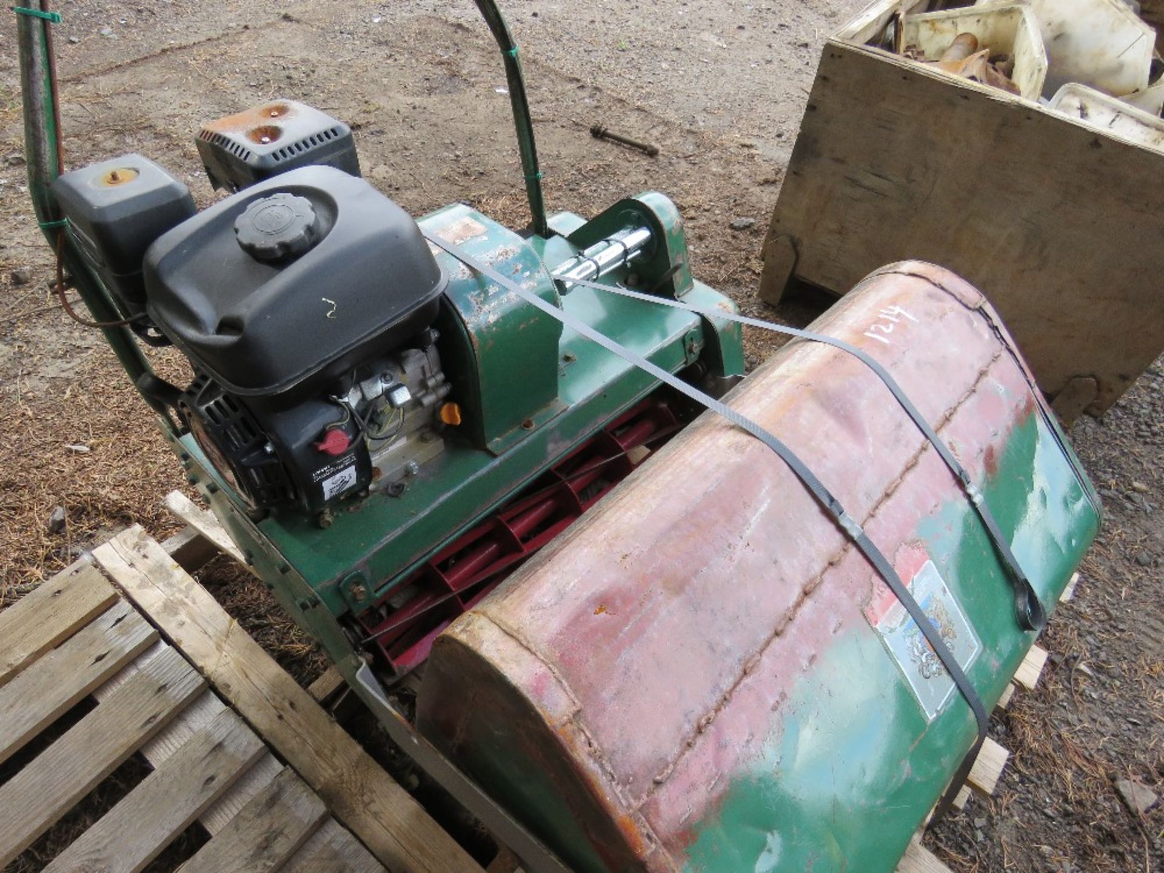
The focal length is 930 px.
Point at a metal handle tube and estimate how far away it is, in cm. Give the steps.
Position in the image: (48, 204)
Edges: (16, 19), (174, 431)
Size in pixels = √((174 - 16)² + (431 - 19)²) = 441 px
True size ≈ 34.4 cm
Distance = focal length · true size / size in pixels = 930 · 34.4 / 441 = 72.5 cm
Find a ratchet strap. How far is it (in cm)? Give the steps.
Position in the image: (794, 465)
Edges: (422, 228), (985, 708)
Size in pixels = √((985 - 422)² + (708 - 228)²) = 740 px
True size ≈ 58.3 cm
Distance = focal length · true size / size in pixels = 930 · 58.3 / 740 = 73.3 cm
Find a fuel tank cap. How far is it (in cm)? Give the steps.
Position in the image: (277, 227)
Edges: (235, 236), (318, 219)
Size in pixels = √((318 - 235)² + (236 - 219)²) = 85 px
True size ≈ 6.1 cm
Distance = focal length · true size / size in pixels = 930 · 6.1 / 85 = 66.7 cm
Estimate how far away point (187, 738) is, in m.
0.94
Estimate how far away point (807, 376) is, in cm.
79.5
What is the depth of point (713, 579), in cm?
66.4
